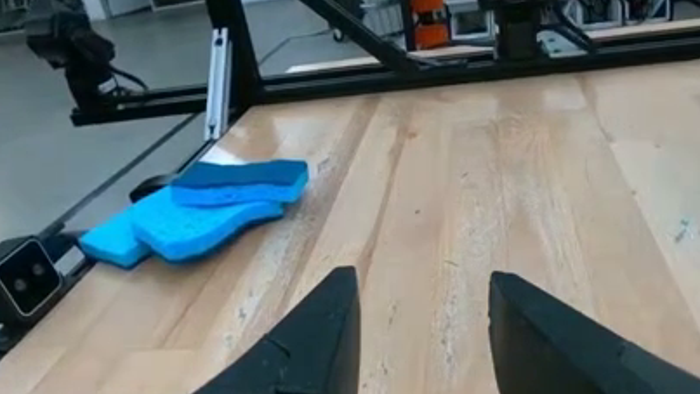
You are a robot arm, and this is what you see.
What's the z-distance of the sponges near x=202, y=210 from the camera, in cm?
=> 45
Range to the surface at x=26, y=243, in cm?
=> 41
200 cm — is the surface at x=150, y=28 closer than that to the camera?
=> No
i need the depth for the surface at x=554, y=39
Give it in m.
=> 0.70
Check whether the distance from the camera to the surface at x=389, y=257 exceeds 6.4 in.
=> Yes
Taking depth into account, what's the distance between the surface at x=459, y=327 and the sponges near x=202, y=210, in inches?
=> 9
